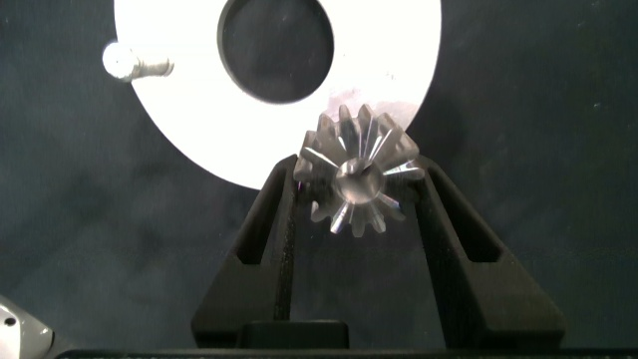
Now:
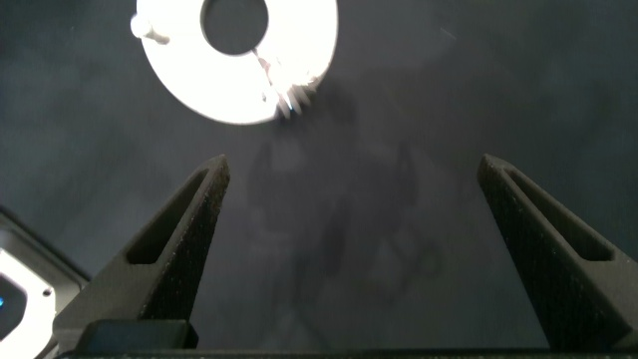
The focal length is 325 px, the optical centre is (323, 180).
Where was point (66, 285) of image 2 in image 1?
[34, 315]
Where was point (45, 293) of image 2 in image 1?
[7, 322]
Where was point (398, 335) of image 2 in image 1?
out of view
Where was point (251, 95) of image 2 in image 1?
hidden
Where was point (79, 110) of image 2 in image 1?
[30, 140]
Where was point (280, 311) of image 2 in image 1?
out of view
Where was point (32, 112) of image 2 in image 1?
out of view
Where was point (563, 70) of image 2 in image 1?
out of view
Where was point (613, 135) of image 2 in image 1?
out of view
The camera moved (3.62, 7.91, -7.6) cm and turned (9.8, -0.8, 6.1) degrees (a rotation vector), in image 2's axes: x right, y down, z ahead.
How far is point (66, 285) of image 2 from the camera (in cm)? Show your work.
In image 1: (34, 315)
Lens distortion: small
Without the rotation = (34, 315) rotated by (-9.8, 0.8, -6.1) degrees = (34, 417)
Disparity in y = 417 - 285 = 132 px
Pixels from centre = 417 - 180 = 237 px
Depth = (focal length × move down - pixels from centre × move ahead) / disparity = (325 × 7.91 - 237 × (-7.6)) / 132 = (2570.75 - (-1801.2)) / 132 = 4371.95 / 132 = 33.1 cm
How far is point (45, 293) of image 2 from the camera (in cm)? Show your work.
In image 1: (7, 322)
Lens distortion: small
Without the rotation = (7, 322) rotated by (-9.8, 0.8, -6.1) degrees = (4, 429)
Disparity in y = 429 - 293 = 136 px
Pixels from centre = 429 - 180 = 249 px
Depth = (focal length × move down - pixels from centre × move ahead) / disparity = (325 × 7.91 - 249 × (-7.6)) / 136 = (2570.75 - (-1892.4)) / 136 = 4463.15 / 136 = 32.8 cm
